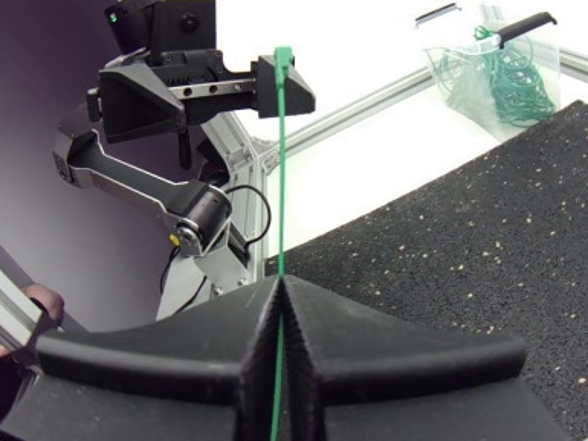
**Question:** State how much farther from the camera point [139, 305] is than point [19, 237]. I need it in inches.
**Answer:** about 22.1 inches

**Question:** What's the camera depth reading for point [414, 35] (inches)?
**Answer:** about 27.6 inches

**Question:** Report the point-to-point distance between point [379, 107] and point [19, 237]. I need it in inches.
**Answer:** about 55.3 inches

**Question:** Who is nearer to the camera, point [40, 153] or point [458, 89]?
**Answer:** point [458, 89]

**Question:** What distance is point [379, 107] from the camera at (inches)?
**Answer:** about 30.1 inches

